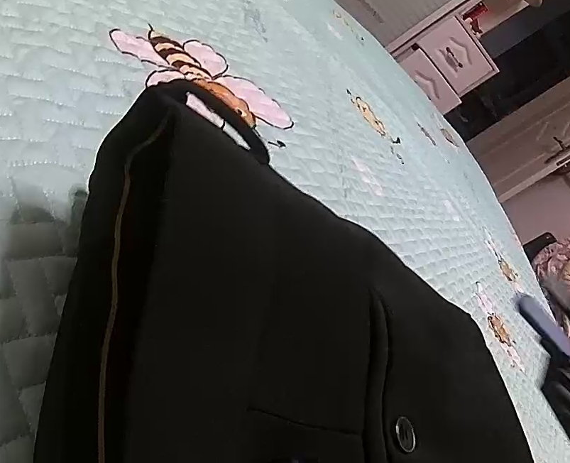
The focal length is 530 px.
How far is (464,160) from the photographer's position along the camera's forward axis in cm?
160.6

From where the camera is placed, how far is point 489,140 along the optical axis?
3604 millimetres

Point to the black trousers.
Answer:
(267, 316)

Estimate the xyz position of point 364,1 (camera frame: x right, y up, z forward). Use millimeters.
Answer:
(377, 1147, 2410)

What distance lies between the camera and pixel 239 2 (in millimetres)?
657

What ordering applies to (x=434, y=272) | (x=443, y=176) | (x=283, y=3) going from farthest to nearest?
(x=443, y=176)
(x=283, y=3)
(x=434, y=272)

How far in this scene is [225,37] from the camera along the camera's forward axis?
1.738ft

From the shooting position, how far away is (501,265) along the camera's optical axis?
1.06 metres

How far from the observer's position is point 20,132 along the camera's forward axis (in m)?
0.22

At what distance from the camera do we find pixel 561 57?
11.628 ft

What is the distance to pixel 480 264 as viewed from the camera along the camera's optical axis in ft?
2.86

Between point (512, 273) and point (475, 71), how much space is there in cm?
186.0

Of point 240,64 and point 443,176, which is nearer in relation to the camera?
point 240,64

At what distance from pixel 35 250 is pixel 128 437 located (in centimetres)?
11.2

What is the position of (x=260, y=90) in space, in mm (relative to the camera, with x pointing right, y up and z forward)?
(-23, 140, 511)

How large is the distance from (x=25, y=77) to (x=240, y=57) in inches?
11.99

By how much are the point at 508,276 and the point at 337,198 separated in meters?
0.72

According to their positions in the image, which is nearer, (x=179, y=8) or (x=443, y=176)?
(x=179, y=8)
